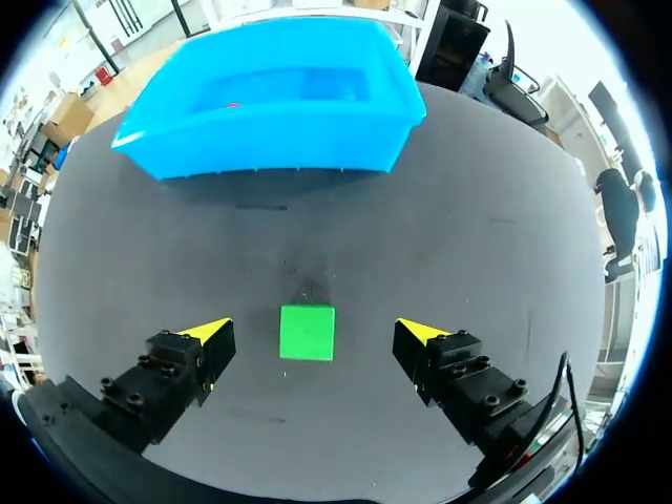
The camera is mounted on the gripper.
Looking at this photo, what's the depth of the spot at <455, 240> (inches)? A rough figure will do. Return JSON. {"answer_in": 6}
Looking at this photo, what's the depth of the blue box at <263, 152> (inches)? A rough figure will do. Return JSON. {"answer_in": 6}
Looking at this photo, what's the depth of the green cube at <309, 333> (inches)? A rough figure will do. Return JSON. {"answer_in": 4}
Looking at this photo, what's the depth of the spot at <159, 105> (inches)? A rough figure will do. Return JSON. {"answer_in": 5}
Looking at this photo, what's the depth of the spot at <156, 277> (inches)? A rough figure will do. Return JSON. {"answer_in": 6}
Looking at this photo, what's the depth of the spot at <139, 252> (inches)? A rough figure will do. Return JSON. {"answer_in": 6}
